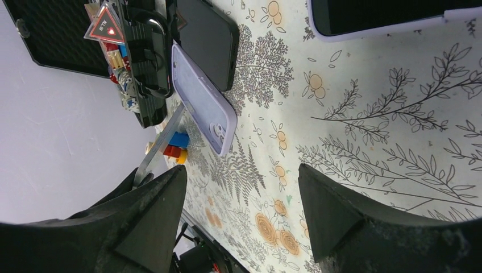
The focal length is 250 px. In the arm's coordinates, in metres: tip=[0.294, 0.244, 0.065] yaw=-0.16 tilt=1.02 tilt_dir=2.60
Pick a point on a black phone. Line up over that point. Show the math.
Black phone: pixel (207, 40)
Where the gripper would land: (312, 139)
Gap right in the image ≈ -0.138 m
Gap up in the image ≈ 0.051 m
Image right, in the arm's axes = (cos(yaw), sin(yaw)) = (cos(-0.16), sin(-0.16)) = (0.987, -0.159)
Image up, in the arm's axes = (-sin(yaw), cos(yaw)) = (0.159, 0.987)
Move = gap right * image right + gap up * image up = -0.138 * (0.987, -0.159) + 0.051 * (0.159, 0.987) = (-0.128, 0.072) m
New position = tip + move = (0.294, 0.244) + (-0.128, 0.072) = (0.166, 0.316) m
Distance to move = sqrt((-0.128)^2 + 0.072^2) = 0.147 m
Lined up to begin with (within 0.02 m)? 0.147 >= 0.02, so no
